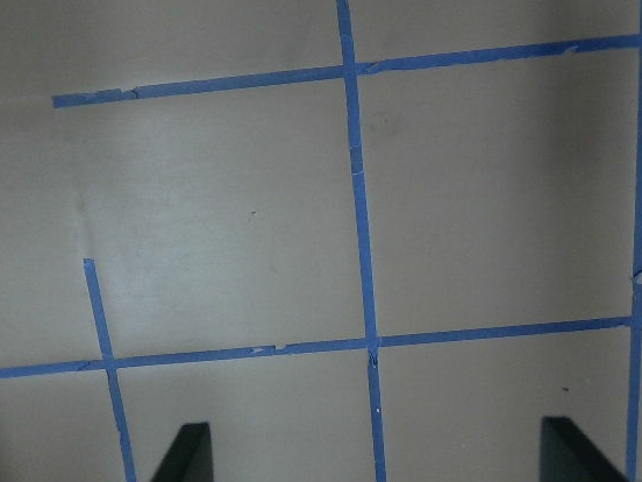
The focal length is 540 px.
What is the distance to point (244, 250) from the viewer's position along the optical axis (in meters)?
0.48

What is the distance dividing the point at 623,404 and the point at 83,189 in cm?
53.1

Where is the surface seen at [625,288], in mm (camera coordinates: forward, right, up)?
(474, 271, -42)

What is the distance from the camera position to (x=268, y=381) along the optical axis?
509 millimetres

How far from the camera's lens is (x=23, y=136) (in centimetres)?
46.2

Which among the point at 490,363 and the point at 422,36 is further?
the point at 490,363

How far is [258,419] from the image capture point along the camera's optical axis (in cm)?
51.9

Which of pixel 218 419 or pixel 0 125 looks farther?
pixel 218 419

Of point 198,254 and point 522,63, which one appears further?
point 198,254

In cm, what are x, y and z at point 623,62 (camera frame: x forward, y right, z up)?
(42.8, 24.4, 14.4)

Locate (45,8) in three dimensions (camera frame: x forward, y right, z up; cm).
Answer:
(43.6, -22.1, 18.7)

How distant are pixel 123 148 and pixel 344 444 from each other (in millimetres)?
340

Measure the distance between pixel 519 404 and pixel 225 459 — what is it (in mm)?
288

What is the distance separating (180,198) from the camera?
47.0 cm

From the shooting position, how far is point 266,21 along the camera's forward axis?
0.43 m

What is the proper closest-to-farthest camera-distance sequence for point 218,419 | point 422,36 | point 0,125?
point 422,36 < point 0,125 < point 218,419

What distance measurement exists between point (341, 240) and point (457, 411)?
200mm

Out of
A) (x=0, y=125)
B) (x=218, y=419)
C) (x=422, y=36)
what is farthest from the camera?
(x=218, y=419)

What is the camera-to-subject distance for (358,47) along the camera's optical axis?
43.4 centimetres

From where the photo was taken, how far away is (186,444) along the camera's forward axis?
13.4 cm

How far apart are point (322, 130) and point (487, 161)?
0.14m

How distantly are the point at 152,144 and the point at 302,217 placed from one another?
0.14 meters

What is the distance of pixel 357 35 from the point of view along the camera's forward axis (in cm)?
43.1
